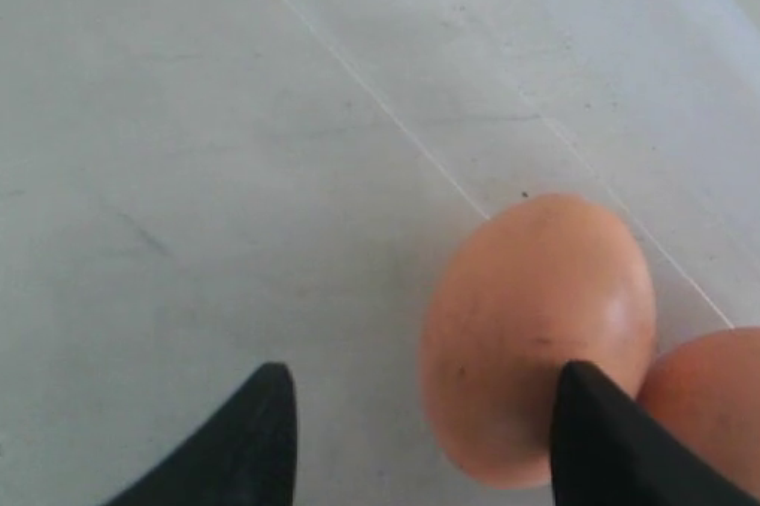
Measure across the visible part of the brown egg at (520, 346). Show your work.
Actual size: about 5.2 cm
Edges: (435, 434), (631, 235)
Size in pixels = sqrt((631 - 435)^2 + (434 - 235)^2) = 279 px
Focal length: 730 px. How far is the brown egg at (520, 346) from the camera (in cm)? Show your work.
Distance from the camera = focal length * actual size / size in pixels = 730 * 5.2 / 279 = 13.6 cm
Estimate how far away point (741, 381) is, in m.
0.136
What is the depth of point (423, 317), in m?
0.167
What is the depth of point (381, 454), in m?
0.169
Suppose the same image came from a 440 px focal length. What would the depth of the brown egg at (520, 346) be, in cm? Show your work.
Distance from the camera = focal length * actual size / size in pixels = 440 * 5.2 / 279 = 8.2 cm
